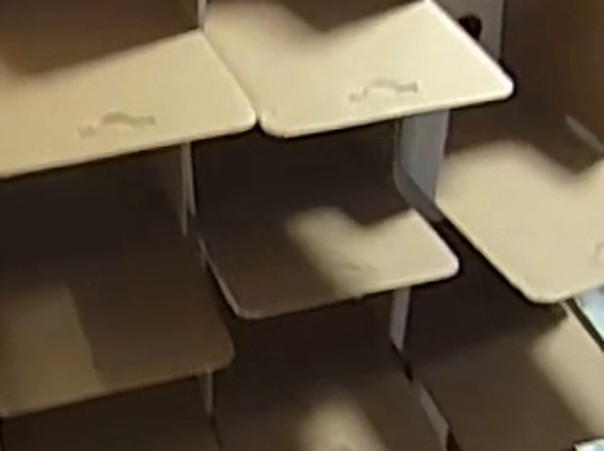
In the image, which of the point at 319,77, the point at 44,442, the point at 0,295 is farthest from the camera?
the point at 44,442

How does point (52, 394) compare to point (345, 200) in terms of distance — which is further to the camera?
point (345, 200)

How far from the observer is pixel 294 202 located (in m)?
0.612

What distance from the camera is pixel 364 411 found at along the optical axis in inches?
26.70

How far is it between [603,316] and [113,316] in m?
0.521

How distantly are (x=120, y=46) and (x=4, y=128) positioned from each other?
0.086 meters

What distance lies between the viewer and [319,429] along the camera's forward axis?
0.664m

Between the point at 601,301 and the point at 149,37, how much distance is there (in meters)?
0.560

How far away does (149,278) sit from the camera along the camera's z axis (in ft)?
1.883

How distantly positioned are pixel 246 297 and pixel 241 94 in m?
0.119

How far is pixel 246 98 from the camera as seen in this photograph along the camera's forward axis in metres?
0.481

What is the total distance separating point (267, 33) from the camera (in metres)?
0.533

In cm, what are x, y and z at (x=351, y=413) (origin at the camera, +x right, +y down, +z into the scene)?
(2.9, 11.2, 67.6)

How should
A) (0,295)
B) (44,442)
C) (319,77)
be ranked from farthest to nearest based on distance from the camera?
(44,442) → (0,295) → (319,77)

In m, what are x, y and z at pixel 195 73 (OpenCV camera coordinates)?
(-0.049, -0.070, 0.496)

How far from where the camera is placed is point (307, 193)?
61.6 cm

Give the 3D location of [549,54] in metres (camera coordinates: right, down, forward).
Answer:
(0.152, -0.106, 0.683)

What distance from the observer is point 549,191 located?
0.636m

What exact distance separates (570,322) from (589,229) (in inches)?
5.73

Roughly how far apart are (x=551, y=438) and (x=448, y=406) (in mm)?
62

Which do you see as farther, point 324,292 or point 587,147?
point 587,147

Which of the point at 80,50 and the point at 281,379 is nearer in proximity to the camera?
the point at 80,50

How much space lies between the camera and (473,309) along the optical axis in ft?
2.444
